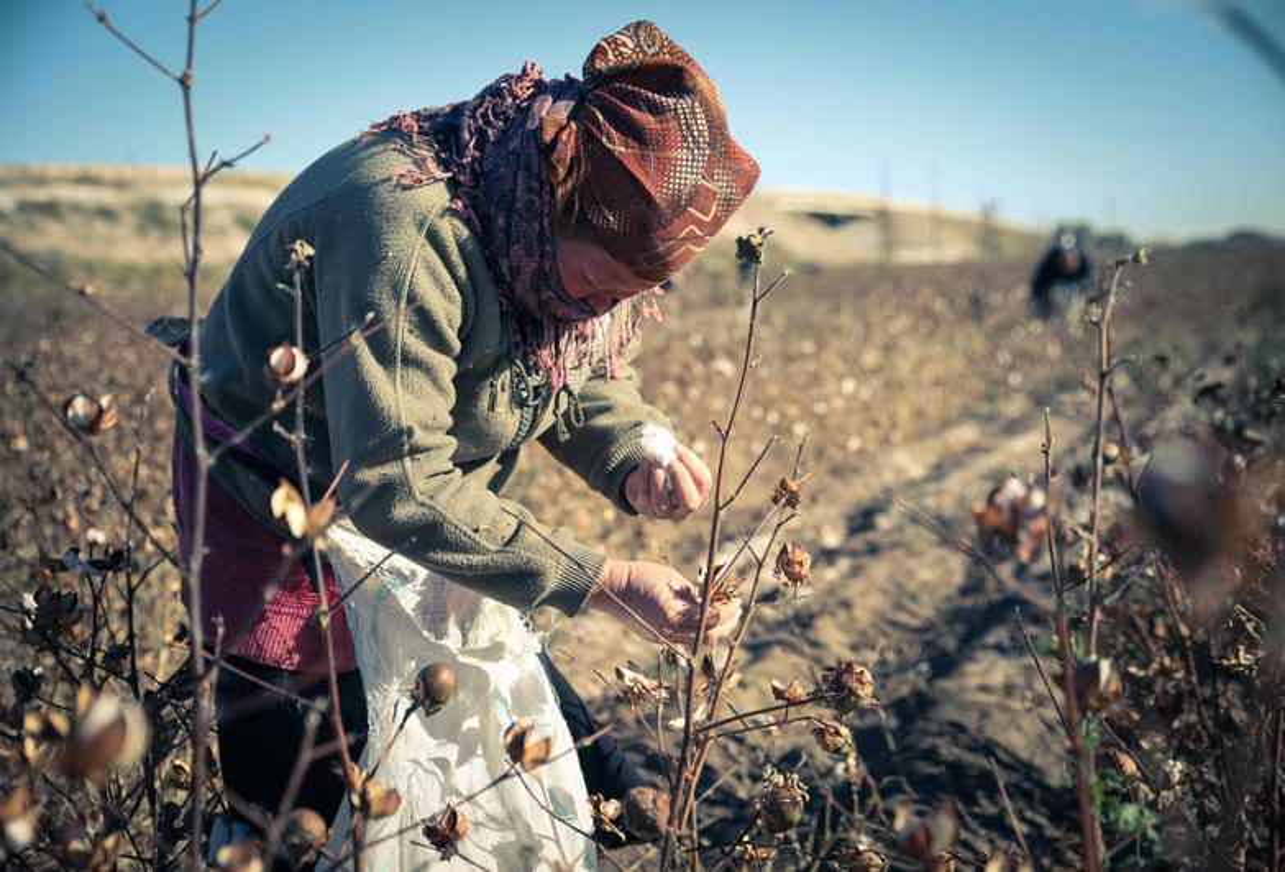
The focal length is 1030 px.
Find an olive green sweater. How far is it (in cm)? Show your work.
Location: (411, 381)
Endpoints: (266, 214), (588, 595)
Span in pixels = sqrt((588 - 266)**2 + (595 - 214)**2) = 499 px
Physical span ~ 46.1 cm
Depth = focal length * physical span / span in pixels = 1030 * 46.1 / 499 = 95.2 cm
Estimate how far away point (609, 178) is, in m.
0.946
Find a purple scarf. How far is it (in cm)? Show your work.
Location: (516, 215)
Endpoints: (466, 100), (608, 376)
Span in pixels = sqrt((608 - 466)**2 + (376 - 100)**2) = 310 px
Physical span ~ 30.2 cm
Depth = focal length * physical span / span in pixels = 1030 * 30.2 / 310 = 100.3 cm
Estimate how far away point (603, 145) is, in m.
0.943
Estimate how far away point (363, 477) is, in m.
0.893
